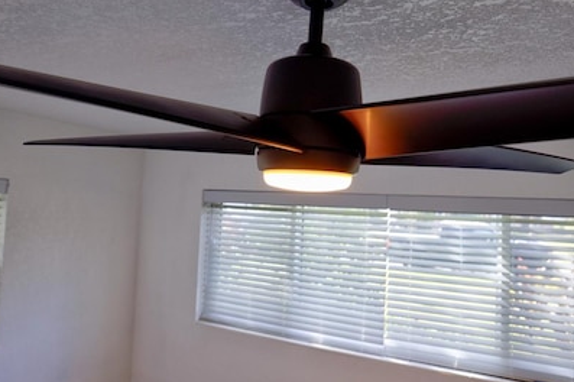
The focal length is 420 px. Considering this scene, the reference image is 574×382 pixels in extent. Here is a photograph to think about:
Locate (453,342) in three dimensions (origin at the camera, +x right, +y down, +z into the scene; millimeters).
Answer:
(828, 746, 2093)

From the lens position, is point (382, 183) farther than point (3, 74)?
Yes

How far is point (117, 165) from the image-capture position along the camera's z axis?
2.82 metres

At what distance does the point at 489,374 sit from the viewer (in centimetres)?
201

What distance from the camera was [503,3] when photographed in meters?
0.85

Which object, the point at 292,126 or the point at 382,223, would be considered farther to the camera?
the point at 382,223

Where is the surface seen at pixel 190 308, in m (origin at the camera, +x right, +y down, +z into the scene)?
(-0.62, 0.75, 2.78)

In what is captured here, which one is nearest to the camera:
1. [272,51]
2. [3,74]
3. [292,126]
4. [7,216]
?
[3,74]

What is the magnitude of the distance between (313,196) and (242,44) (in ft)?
4.46

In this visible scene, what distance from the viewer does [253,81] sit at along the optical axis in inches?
58.6

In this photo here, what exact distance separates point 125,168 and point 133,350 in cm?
125

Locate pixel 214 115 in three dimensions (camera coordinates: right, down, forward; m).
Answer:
(-0.09, -0.10, 0.56)

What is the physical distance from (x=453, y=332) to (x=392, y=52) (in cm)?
152

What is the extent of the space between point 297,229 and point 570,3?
6.05 feet

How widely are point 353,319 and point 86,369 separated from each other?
1.68 metres

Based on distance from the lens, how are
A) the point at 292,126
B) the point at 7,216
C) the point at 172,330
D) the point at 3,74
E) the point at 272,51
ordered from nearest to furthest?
the point at 3,74 < the point at 292,126 < the point at 272,51 < the point at 7,216 < the point at 172,330

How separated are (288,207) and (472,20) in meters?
1.70

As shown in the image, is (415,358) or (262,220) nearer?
(415,358)

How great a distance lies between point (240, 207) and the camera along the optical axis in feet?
8.85

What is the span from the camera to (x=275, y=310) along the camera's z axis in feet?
8.39

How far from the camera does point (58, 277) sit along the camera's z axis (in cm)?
251

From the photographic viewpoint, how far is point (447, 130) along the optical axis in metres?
0.54

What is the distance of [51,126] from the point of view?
7.96 ft
